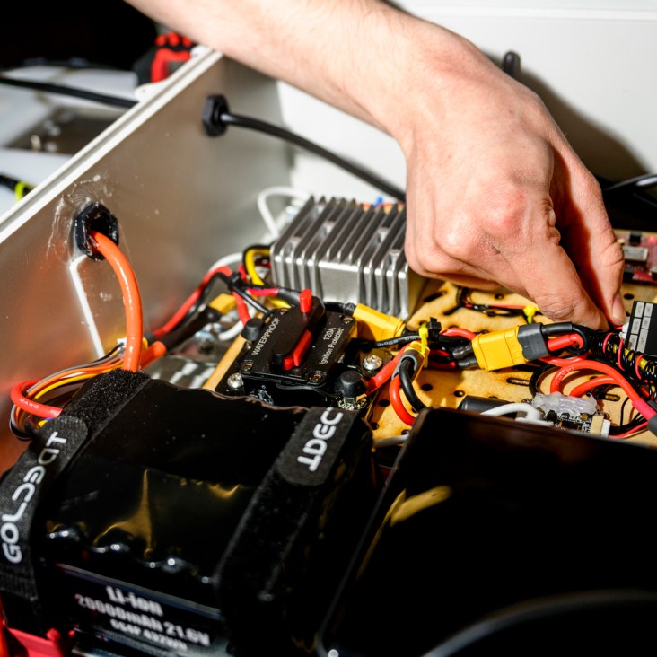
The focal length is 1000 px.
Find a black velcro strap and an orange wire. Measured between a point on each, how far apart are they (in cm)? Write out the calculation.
Black velcro strap: at (284, 517), depth ≈ 36.8 cm
Orange wire: at (127, 300), depth ≈ 49.0 cm
Gap across the image ≈ 13.0 cm
Depth gap = 49.0 − 36.8 = 12.2 cm
Total distance = √(gap across the image² + depth gap²) = √(13.0² + 12.2²) = 17.8 cm
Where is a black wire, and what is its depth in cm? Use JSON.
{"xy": [311, 149], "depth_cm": 63.0}
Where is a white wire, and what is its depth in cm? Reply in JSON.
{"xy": [518, 408], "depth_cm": 45.7}
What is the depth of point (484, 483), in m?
0.383
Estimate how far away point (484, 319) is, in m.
0.545
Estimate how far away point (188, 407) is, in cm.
41.2
